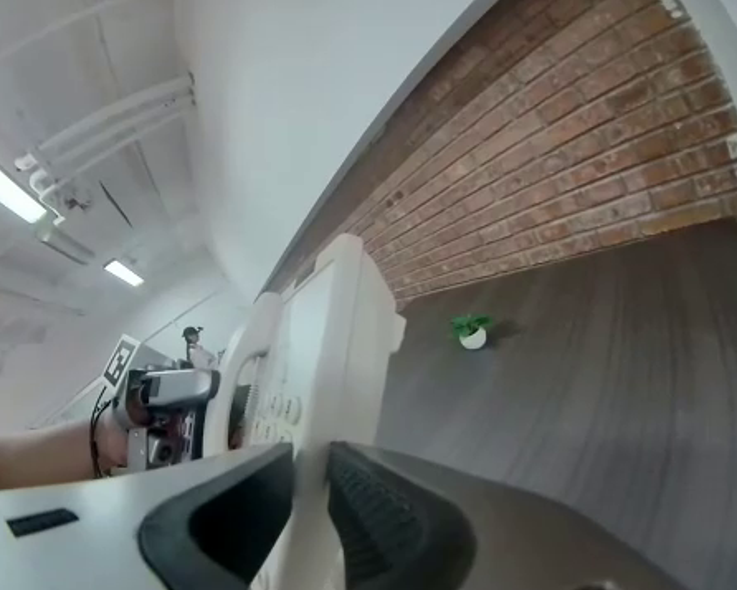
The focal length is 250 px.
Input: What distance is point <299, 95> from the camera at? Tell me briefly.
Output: Relative to the camera, point <299, 95> sits at a depth of 83 cm.
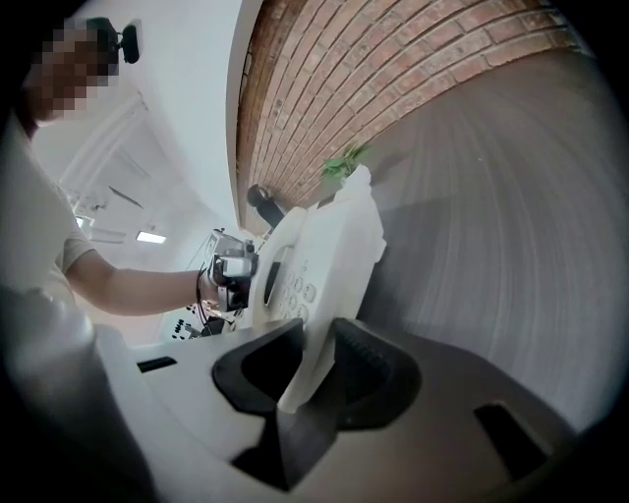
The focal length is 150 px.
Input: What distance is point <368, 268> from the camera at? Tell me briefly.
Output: Relative to the camera, point <368, 268> sits at a depth of 12 cm.
